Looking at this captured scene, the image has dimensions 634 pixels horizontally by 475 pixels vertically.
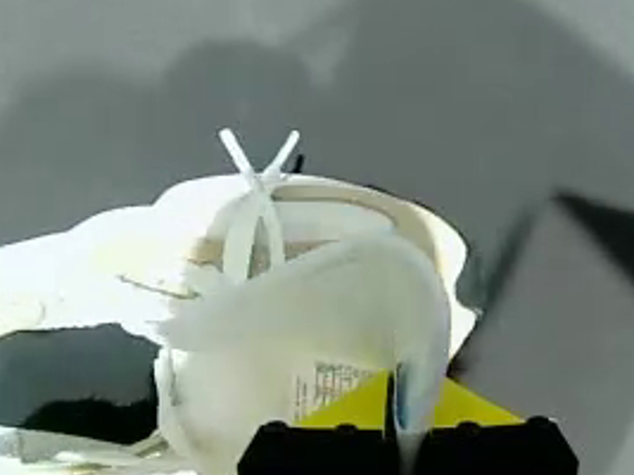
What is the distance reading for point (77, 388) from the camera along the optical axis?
0.667 ft

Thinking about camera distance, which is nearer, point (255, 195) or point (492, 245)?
point (255, 195)

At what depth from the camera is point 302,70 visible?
0.665 feet

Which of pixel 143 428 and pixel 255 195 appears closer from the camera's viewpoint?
pixel 255 195

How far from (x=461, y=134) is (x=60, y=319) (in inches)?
7.48

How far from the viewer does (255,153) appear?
20.4cm

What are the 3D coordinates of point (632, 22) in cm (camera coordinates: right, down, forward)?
(16.2, -11.2, 20.7)

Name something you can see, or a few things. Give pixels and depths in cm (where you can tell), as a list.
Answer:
- shoe [20, 336]: 20.1 cm
- tongue [314, 300]

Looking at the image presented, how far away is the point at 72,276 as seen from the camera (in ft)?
0.604

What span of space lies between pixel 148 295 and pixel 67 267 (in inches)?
1.41

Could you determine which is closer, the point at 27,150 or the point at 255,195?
the point at 255,195

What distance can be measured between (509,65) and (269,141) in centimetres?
11.3

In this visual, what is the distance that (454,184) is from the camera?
0.679 ft

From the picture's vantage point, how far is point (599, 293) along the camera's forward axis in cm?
21.2

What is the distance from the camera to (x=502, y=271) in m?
0.210

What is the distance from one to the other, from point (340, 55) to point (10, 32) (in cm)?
16.2

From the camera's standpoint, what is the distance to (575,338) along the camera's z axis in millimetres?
212

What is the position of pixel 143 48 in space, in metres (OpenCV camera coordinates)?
(-0.078, -0.079, 0.200)
